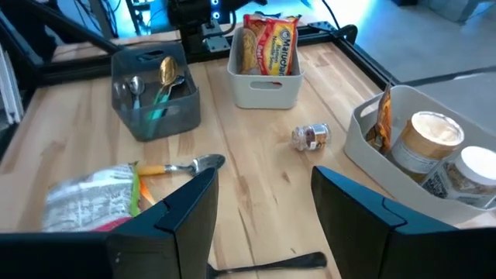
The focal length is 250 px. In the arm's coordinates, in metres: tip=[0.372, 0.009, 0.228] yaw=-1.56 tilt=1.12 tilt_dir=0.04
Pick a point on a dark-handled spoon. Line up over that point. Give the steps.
Dark-handled spoon: pixel (311, 260)
Spot straight below the gripper: below the image
Error right in the image ≈ 0.053 m
Error up in the image ≈ 0.042 m
Image right, in the arm's axes = (cos(yaw), sin(yaw)) = (cos(-1.56), sin(-1.56)) = (0.011, -1.000)
Image up, in the arm's axes = (-sin(yaw), cos(yaw)) = (1.000, 0.011)
Move = error right · image right + error up · image up = 0.053 · (0.011, -1.000) + 0.042 · (1.000, 0.011) = (0.043, -0.053) m
New position = tip + move = (0.372, 0.009) + (0.043, -0.053) = (0.415, -0.044) m
Distance to move = √(0.043² + (-0.053)²) = 0.068 m
Lined up already (within 0.02 m)? 0.068 ≥ 0.02, so no
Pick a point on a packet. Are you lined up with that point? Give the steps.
Packet: pixel (269, 43)
Spot straight below the gripper: below the image
Error right in the image ≈ 0.023 m
Error up in the image ≈ 0.415 m
Image right, in the arm's axes = (cos(yaw), sin(yaw)) = (cos(-1.56), sin(-1.56)) = (0.011, -1.000)
Image up, in the arm's axes = (-sin(yaw), cos(yaw)) = (1.000, 0.011)
Move = error right · image right + error up · image up = 0.023 · (0.011, -1.000) + 0.415 · (1.000, 0.011) = (0.415, -0.018) m
New position = tip + move = (0.372, 0.009) + (0.415, -0.018) = (0.787, -0.009) m
Distance to move = √(0.415² + (-0.018)²) = 0.415 m
Lined up (within 0.02 m)? 0.415 ≥ 0.02, so no
